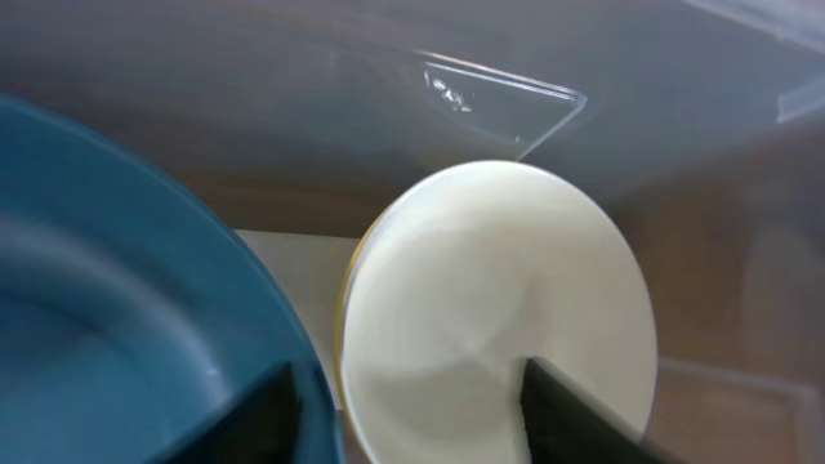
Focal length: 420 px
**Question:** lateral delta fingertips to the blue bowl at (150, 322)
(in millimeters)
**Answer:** Left by 80 mm

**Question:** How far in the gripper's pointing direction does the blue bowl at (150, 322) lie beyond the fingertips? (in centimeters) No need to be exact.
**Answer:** 3 cm

